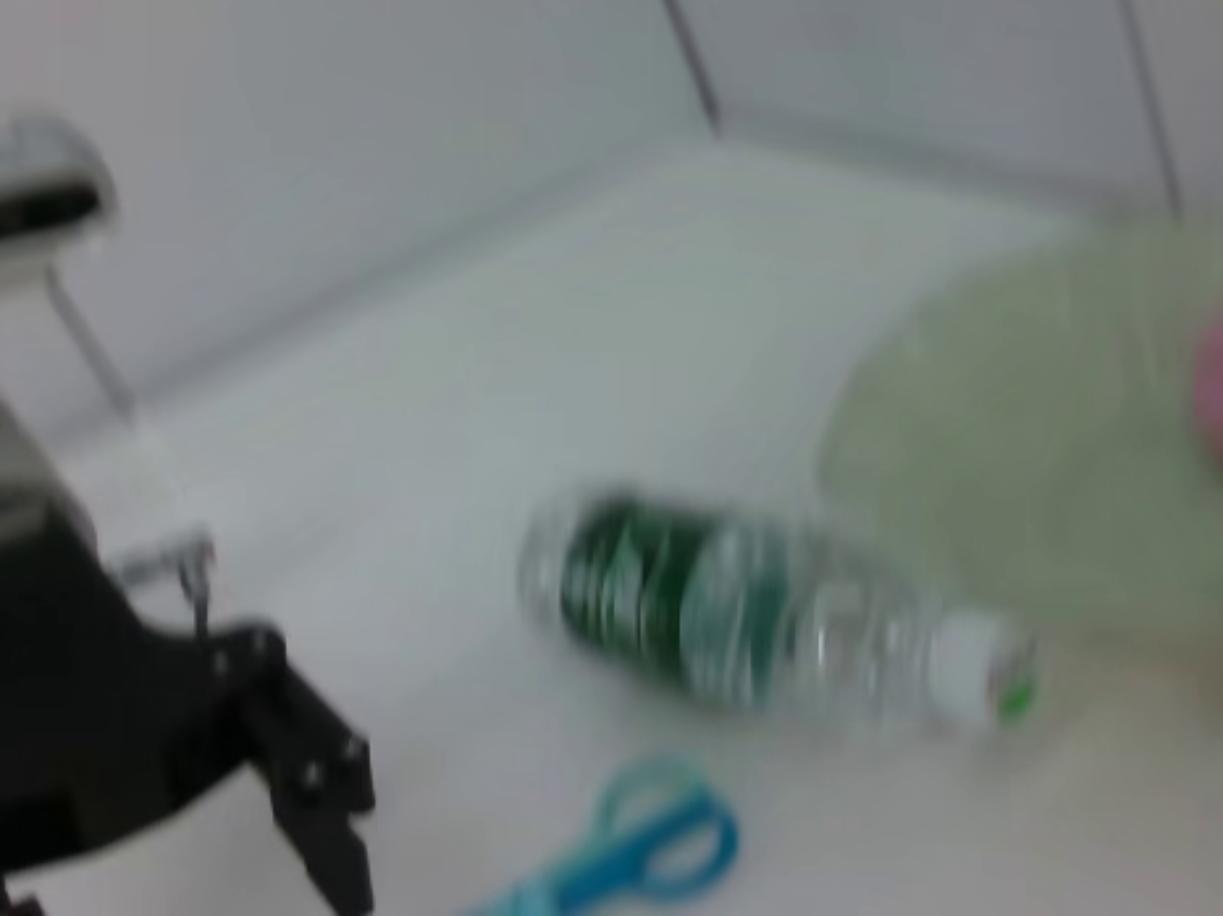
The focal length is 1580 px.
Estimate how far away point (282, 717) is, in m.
0.390
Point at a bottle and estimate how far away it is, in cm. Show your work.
Location: (751, 612)
Endpoints: (757, 709), (801, 528)
Apparent span = sqrt((801 - 757)^2 + (709 - 528)^2) = 186 px
True span ≈ 5.4 cm
Depth = focal length * true span / apparent span = 1580 * 5.4 / 186 = 45.9 cm
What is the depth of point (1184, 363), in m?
0.565
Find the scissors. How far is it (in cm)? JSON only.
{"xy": [657, 804], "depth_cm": 47.6}
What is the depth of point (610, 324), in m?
0.806
